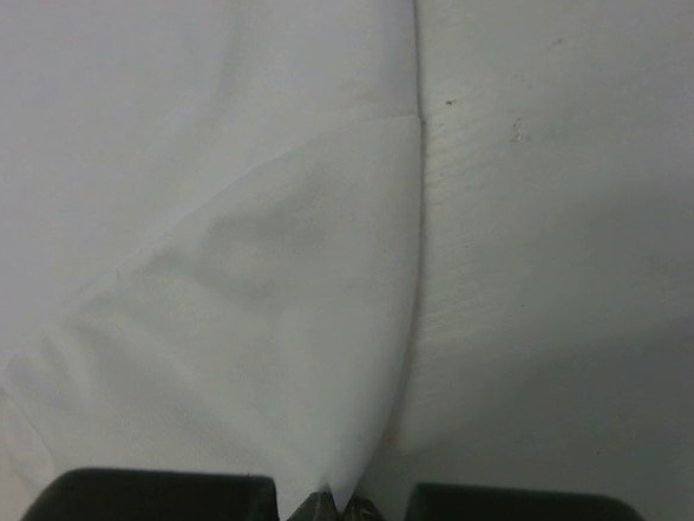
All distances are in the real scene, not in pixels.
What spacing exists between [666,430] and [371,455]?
0.255ft

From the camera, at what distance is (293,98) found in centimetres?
11.6

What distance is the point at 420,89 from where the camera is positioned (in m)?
0.107

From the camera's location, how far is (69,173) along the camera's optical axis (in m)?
0.140

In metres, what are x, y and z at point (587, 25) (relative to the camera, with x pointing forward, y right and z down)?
(0.095, 0.050, -0.048)

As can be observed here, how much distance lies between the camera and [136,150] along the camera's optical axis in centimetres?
13.1

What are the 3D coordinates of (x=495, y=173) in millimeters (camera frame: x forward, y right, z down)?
(108, 34, -20)

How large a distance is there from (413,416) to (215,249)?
7.5 centimetres

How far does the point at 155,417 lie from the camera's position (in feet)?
0.528

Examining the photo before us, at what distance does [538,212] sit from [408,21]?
0.171ft

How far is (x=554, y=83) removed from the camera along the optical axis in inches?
3.92

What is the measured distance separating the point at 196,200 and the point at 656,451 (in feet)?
0.451

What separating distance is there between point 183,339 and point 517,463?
0.107 m

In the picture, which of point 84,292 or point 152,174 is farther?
point 84,292

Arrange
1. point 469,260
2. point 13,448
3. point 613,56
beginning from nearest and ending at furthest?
point 613,56, point 469,260, point 13,448

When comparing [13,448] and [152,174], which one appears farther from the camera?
[13,448]

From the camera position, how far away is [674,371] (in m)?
0.109

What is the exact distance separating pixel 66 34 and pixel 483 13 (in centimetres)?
11.2

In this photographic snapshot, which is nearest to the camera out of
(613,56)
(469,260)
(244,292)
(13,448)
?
(613,56)

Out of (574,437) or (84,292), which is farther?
(84,292)

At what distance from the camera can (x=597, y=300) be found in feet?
0.358

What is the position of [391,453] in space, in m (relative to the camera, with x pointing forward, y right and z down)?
(0.142, 0.013, 0.059)

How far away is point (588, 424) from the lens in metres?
0.118
